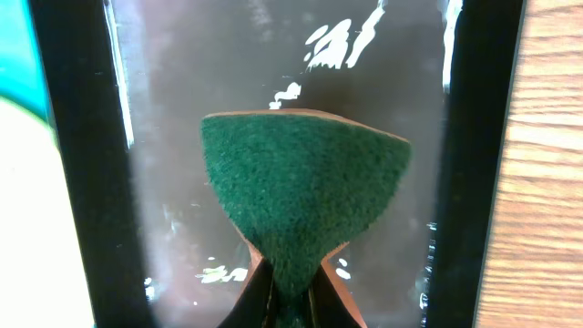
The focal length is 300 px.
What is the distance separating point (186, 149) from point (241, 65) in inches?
2.21

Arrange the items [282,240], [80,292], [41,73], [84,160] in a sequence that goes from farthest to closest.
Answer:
[80,292] → [84,160] → [41,73] → [282,240]

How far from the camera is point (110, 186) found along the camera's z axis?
0.159 m

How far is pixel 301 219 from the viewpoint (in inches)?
2.91

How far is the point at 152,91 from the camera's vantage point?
159mm

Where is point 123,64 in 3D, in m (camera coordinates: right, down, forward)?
(-0.088, -0.053, 0.156)

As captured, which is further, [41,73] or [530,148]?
[530,148]

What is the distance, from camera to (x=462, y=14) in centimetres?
13.3

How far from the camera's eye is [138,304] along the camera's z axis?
18.4 centimetres

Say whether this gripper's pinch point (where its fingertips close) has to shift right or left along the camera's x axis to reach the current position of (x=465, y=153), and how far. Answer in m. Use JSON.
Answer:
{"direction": "right", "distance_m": 0.081}

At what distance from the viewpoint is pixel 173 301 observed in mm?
192

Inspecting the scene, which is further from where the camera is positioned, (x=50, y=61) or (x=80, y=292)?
(x=80, y=292)

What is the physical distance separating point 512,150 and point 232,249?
0.532 feet

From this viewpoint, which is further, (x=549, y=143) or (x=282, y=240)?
(x=549, y=143)

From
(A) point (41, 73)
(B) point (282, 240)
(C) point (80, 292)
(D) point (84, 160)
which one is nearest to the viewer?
(B) point (282, 240)

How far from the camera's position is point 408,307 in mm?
176

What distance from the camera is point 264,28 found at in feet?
0.476

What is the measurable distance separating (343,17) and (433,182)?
0.313 ft

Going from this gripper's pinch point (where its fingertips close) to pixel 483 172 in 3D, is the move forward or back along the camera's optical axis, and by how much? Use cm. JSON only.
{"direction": "forward", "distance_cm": 2.7}

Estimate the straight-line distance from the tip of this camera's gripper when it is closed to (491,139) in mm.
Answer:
95

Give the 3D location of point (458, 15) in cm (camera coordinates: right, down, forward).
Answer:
(7.8, -6.8, 13.5)

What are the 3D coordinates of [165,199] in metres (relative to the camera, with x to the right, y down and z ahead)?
(-0.073, 0.021, 0.174)

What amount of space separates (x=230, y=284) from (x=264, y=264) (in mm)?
116

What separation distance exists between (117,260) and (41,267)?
0.242 feet

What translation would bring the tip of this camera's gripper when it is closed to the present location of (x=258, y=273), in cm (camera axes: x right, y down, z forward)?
(-0.8, -0.6, -1.7)

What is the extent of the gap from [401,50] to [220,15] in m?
0.090

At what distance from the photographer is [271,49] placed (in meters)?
0.147
